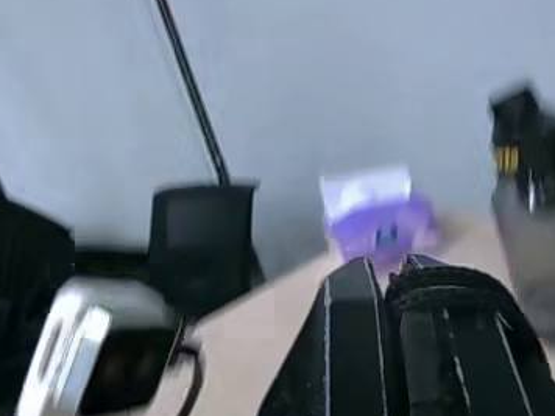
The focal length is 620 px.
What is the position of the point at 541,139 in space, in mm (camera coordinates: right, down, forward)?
(178, -46, 401)

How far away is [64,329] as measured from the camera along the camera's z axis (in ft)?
0.709

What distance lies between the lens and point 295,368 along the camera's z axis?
68 millimetres

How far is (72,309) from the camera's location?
8.58 inches

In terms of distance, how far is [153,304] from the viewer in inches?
9.19

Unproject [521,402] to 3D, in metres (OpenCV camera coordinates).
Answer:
(0.025, 0.020, 0.060)

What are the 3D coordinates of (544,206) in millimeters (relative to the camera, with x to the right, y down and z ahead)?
(189, -1, 420)

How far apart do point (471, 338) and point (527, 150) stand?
1.234 feet

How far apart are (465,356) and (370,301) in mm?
14

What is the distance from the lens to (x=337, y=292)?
7.8cm

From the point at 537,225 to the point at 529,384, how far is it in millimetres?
402

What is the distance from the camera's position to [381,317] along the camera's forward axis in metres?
0.073

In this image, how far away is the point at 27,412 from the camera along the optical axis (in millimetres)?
214

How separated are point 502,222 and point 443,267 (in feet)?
1.308

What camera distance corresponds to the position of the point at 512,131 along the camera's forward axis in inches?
16.42

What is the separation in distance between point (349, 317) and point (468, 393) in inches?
0.67

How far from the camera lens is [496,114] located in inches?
16.91
